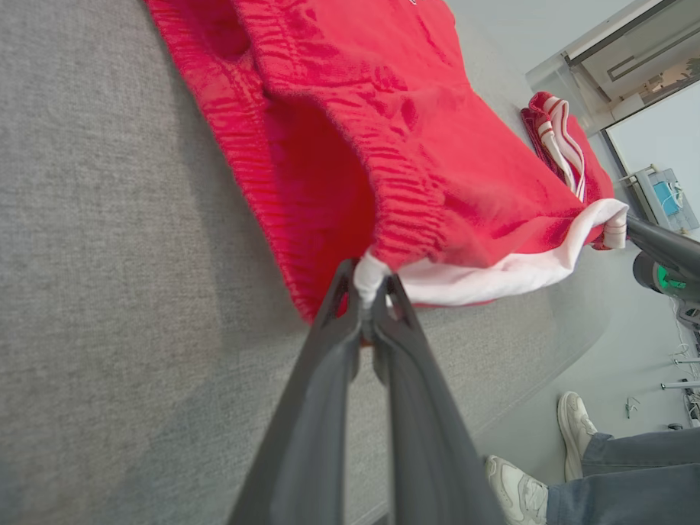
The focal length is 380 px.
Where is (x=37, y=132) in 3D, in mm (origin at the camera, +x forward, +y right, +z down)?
(99, -86, -36)

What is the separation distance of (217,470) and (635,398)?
182.4 centimetres

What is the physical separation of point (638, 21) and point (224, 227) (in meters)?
4.350

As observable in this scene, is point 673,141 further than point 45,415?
Yes

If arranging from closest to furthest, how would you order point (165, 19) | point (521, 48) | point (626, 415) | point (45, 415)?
point (45, 415), point (165, 19), point (521, 48), point (626, 415)

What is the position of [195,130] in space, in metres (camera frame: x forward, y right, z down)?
(0.132, -0.055, -0.048)

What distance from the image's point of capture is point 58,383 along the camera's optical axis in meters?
0.092

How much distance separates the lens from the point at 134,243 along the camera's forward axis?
0.110 m

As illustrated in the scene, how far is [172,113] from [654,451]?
1032 mm

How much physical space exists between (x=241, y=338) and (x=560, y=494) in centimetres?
81.3

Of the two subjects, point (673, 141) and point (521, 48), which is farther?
point (673, 141)

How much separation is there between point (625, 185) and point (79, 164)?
11.687 ft

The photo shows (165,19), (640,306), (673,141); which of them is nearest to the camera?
(165,19)

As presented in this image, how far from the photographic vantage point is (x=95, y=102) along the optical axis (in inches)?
4.34

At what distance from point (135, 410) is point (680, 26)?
4.597m

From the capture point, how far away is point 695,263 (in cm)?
27.0

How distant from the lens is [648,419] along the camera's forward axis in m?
1.465

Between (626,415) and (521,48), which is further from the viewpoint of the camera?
(626,415)

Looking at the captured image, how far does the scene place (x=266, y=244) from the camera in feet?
0.462

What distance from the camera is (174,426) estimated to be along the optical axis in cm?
10.9

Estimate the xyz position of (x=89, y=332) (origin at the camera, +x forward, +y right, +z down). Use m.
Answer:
(0.098, -0.069, 0.019)

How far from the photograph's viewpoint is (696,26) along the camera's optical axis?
2.939 m

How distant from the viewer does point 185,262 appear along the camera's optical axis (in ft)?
0.390
